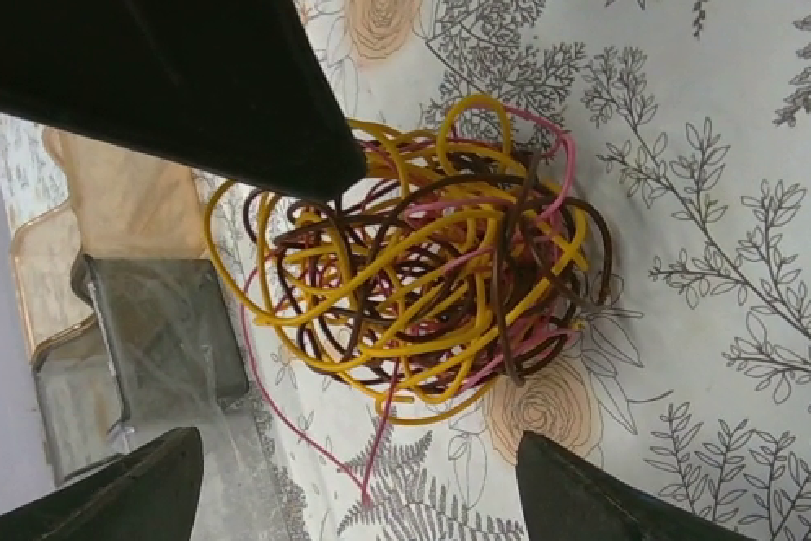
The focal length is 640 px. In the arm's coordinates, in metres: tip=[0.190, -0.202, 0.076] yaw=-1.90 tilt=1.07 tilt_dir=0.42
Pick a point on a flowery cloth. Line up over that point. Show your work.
Flowery cloth: pixel (728, 101)
Where the gripper would land: (527, 405)
Gap right in the image ≈ 0.049 m
Gap up in the image ≈ 0.077 m
Image right, in the arm's axes = (cos(yaw), sin(yaw)) = (cos(-1.90), sin(-1.90)) = (-0.323, -0.946)
Image up, in the arm's axes = (-sin(yaw), cos(yaw)) = (0.946, -0.323)
Move = gap right × image right + gap up × image up = 0.049 × (-0.323, -0.946) + 0.077 × (0.946, -0.323) = (0.057, -0.071) m
Goal = tip + move = (0.190, -0.202) + (0.057, -0.071) = (0.247, -0.273) m
Distance to move = √(0.057² + (-0.071)²) = 0.091 m
Lined up before the move (within 0.02 m)? 0.091 ≥ 0.02, so no
